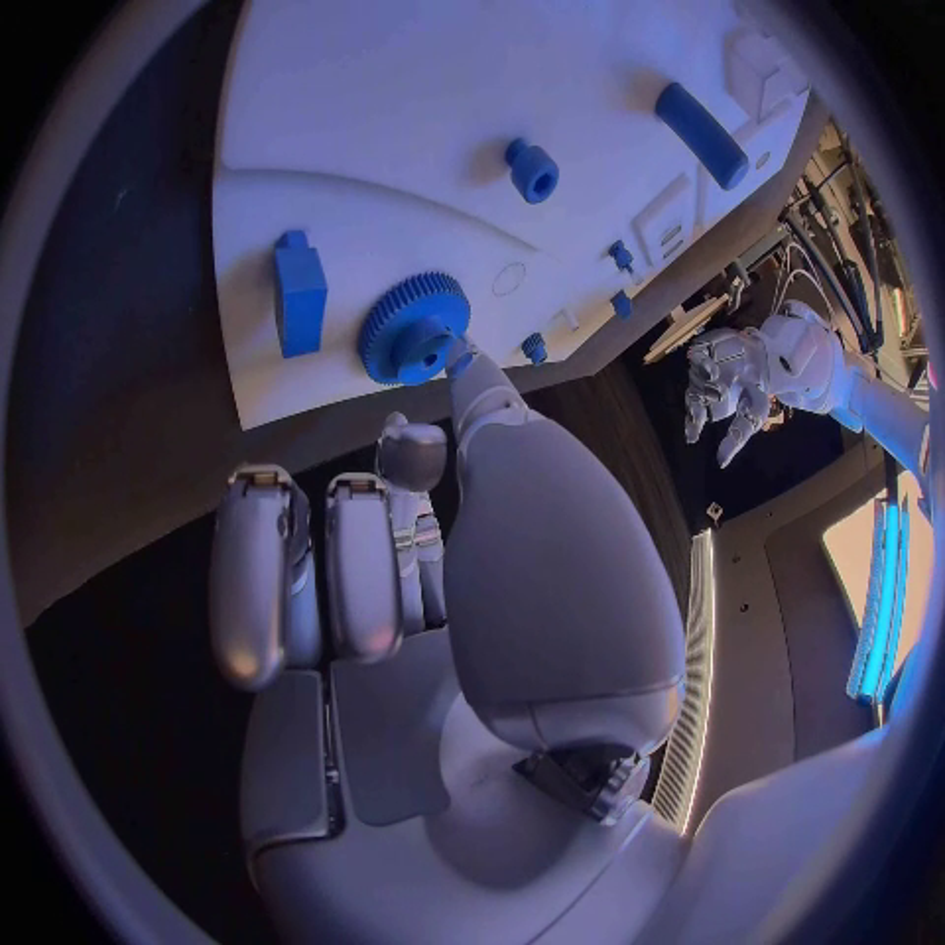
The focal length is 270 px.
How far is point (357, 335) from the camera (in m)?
0.115
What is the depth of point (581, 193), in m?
0.095
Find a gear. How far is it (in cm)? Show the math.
Position in the image: (414, 327)
Edges: (380, 382), (446, 274)
Span in pixels = sqrt((446 - 380)^2 + (382 - 274)^2) = 127 px
Real span: about 5.4 cm
Depth = focal length * real span / span in pixels = 270 * 5.4 / 127 = 11.5 cm
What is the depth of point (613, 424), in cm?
137.3
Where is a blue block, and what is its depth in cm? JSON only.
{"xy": [300, 294], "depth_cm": 5.4}
